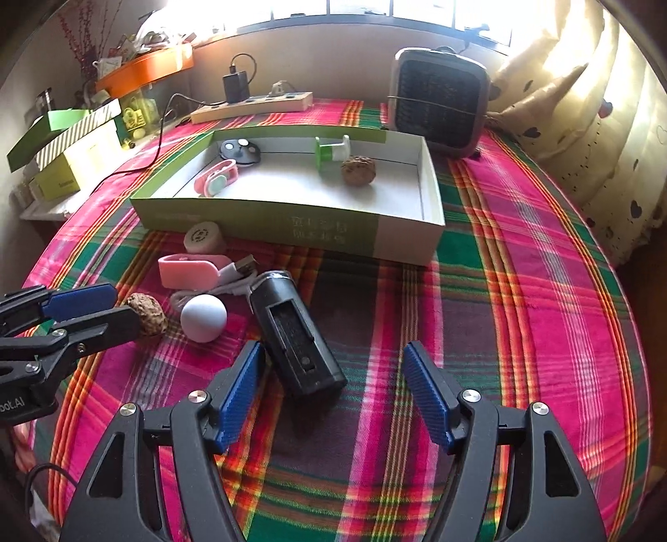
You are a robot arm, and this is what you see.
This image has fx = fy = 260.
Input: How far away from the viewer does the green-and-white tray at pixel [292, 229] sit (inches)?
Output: about 6.1 in
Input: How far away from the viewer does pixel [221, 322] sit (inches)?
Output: about 4.8 in
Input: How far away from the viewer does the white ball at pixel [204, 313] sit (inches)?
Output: about 4.5 in
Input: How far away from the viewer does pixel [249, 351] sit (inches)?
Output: about 4.0 in
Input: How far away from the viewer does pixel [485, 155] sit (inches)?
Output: about 11.5 in
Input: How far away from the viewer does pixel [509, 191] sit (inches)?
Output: about 9.0 in
